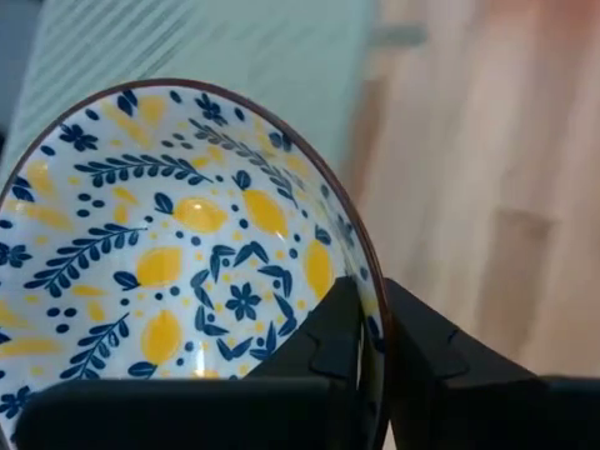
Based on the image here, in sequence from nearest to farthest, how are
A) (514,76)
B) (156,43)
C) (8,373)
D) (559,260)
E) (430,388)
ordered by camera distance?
(430,388) < (8,373) < (559,260) < (514,76) < (156,43)

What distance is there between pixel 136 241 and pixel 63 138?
0.132ft

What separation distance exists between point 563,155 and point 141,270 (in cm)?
25.9

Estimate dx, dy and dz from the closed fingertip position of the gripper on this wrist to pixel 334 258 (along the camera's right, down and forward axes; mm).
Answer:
(-9, -11, 6)

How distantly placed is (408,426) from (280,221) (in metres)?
0.070

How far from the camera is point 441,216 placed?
0.280 meters

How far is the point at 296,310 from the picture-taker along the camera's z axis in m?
0.125

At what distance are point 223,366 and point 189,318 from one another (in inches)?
0.83

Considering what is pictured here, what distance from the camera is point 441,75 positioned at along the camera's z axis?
0.294m

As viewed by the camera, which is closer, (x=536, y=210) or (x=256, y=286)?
(x=256, y=286)

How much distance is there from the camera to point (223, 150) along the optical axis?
0.398 feet

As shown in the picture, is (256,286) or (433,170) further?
(433,170)

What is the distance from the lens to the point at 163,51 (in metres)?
0.416

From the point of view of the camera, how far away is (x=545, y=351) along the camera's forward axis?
0.242 m

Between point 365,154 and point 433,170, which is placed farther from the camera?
point 365,154

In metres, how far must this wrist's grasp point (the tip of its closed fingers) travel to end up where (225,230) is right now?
0.055

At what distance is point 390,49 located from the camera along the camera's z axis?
313mm

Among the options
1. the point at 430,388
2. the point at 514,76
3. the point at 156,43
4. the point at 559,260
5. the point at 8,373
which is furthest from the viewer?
the point at 156,43

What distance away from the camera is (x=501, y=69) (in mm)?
276

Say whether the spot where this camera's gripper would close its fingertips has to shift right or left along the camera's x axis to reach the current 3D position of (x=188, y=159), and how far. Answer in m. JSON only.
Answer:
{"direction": "left", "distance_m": 0.053}

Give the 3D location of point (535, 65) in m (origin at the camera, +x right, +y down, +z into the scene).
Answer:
(0.163, -0.110, 0.267)

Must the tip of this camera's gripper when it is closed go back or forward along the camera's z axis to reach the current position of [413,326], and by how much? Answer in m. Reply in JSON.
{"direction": "back", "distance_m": 0.034}

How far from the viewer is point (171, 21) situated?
16.44 inches

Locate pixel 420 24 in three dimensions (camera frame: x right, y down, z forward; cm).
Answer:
(9.3, -15.5, 30.5)

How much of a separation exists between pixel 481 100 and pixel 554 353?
0.577 feet

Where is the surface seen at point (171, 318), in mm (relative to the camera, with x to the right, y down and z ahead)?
(-45, 33, 146)

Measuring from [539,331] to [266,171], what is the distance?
22.1 cm
